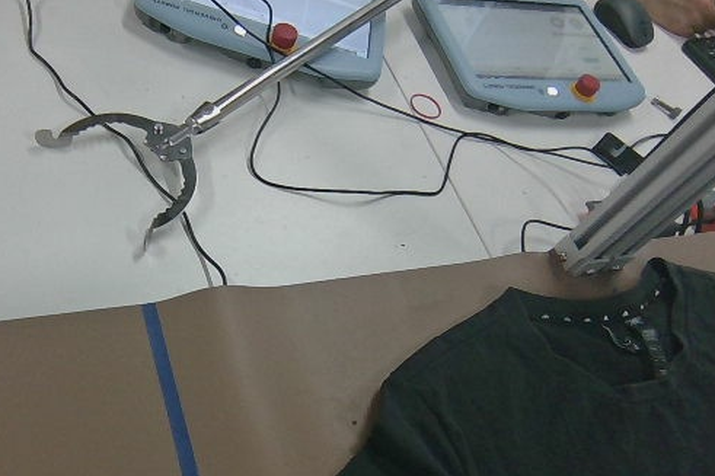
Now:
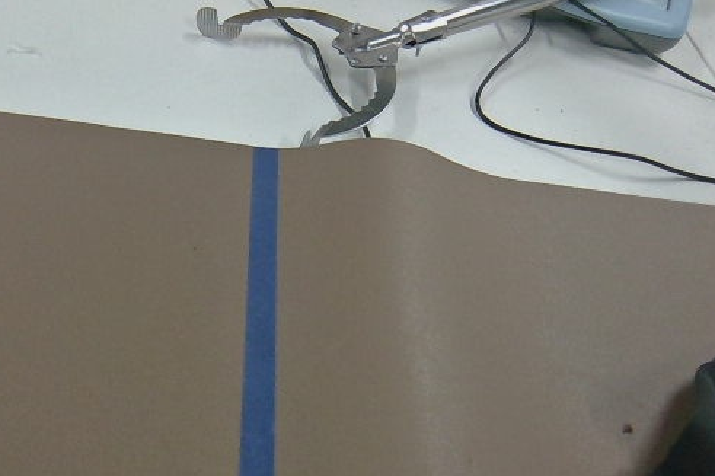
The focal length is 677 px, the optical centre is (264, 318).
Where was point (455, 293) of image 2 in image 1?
[266, 371]
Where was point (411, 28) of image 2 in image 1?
[197, 120]
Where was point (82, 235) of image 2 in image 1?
[69, 394]
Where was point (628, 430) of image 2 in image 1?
[354, 422]
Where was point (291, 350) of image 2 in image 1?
[196, 429]
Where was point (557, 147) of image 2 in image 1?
[308, 192]
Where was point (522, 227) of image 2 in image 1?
[292, 318]
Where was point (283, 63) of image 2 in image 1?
[108, 158]
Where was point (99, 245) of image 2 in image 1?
[81, 398]
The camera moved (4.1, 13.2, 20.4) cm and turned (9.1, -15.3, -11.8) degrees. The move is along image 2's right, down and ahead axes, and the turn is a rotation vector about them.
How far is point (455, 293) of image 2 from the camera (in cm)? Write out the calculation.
In image 1: (266, 371)
Lens distortion: small
With the camera's turn undone = (266, 371) rotated by (-9.1, 15.3, 11.8) degrees = (429, 504)
Shift in y = 504 - 293 = 211 px
Pixels from centre = 504 - 318 = 186 px
Depth = (focal length * move down - pixels from centre * move ahead) / shift = (677 * 13.2 - 186 * 20.4) / 211 = (8936.4 - 3794.4) / 211 = 5142 / 211 = 24.4 cm
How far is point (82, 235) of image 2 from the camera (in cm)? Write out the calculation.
In image 1: (69, 394)
Lens distortion: small
With the camera's turn undone = (69, 394) rotated by (-9.1, 15.3, 11.8) degrees = (229, 477)
Shift in y = 477 - 235 = 242 px
Pixels from centre = 477 - 318 = 159 px
Depth = (focal length * move down - pixels from centre * move ahead) / shift = (677 * 13.2 - 159 * 20.4) / 242 = (8936.4 - 3243.6) / 242 = 5692.8 / 242 = 23.5 cm
